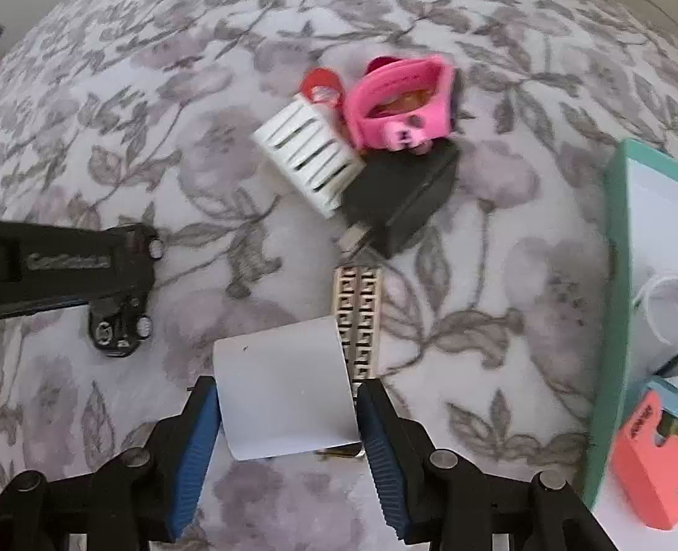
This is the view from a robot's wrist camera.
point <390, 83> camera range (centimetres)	16.7
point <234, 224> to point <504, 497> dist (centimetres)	17.3
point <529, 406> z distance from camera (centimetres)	14.3
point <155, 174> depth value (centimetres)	21.5
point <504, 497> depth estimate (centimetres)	6.9
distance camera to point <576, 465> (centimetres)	13.0
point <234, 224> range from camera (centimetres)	19.2
